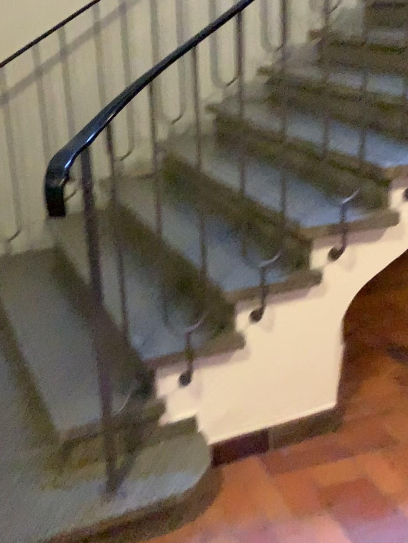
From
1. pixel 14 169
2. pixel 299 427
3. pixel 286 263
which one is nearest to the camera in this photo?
pixel 286 263

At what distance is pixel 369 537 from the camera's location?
7.29 feet

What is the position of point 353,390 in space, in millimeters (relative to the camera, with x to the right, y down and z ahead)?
(591, 470, 2947)

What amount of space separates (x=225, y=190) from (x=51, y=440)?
1.24 metres

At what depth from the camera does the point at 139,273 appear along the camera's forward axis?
2858 millimetres

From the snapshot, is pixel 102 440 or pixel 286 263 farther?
pixel 286 263

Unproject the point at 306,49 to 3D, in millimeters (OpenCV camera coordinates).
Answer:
(569, -1232, 3912)

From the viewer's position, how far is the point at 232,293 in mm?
2336

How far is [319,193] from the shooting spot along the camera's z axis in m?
2.49

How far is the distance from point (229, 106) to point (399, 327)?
4.72ft

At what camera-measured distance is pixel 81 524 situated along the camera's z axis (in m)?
2.11

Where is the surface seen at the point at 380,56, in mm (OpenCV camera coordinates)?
(800, -979, 3226)

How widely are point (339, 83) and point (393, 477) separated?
67.4 inches

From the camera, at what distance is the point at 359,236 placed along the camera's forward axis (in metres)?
2.49

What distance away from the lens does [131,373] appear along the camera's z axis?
2.19m

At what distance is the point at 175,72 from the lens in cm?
384

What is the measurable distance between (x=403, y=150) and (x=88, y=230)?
1176 mm

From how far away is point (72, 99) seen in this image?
12.2ft

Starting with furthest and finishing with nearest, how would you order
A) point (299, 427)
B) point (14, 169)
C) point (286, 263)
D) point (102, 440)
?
point (14, 169)
point (299, 427)
point (286, 263)
point (102, 440)

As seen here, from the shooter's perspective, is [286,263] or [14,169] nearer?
[286,263]

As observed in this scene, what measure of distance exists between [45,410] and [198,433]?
515 millimetres

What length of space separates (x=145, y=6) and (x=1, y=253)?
1.55 m
